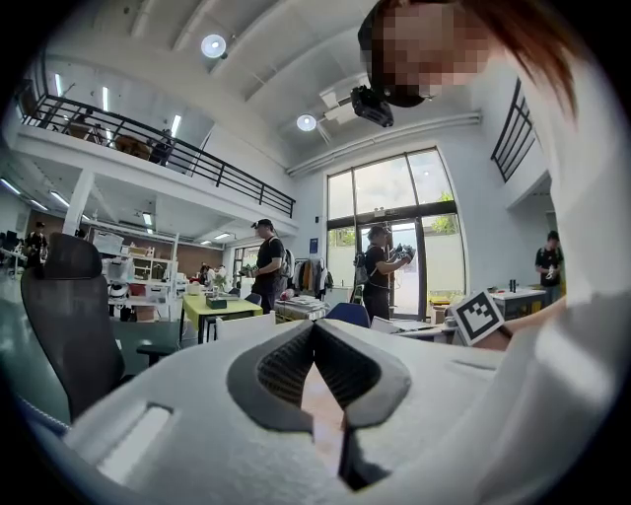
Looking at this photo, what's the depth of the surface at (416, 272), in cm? About 306.0 cm
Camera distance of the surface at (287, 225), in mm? About 4560 mm
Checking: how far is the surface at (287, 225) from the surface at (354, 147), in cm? About 310.2 cm
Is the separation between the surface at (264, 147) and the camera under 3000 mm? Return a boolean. False
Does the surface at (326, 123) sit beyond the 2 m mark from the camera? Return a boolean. True
